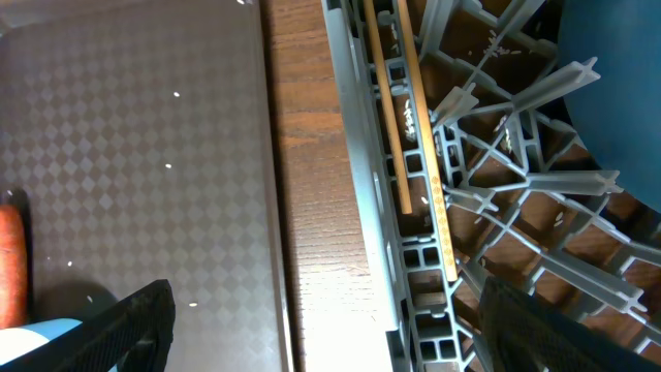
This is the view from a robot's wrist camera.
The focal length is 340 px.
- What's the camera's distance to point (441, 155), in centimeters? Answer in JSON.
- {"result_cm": 23.5}
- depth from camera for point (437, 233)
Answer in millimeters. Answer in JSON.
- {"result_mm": 233}
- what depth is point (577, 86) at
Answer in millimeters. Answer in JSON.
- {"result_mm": 160}
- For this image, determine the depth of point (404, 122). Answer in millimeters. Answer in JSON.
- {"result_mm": 248}
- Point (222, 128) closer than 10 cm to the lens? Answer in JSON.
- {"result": false}
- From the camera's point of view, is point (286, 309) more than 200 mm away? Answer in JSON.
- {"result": true}
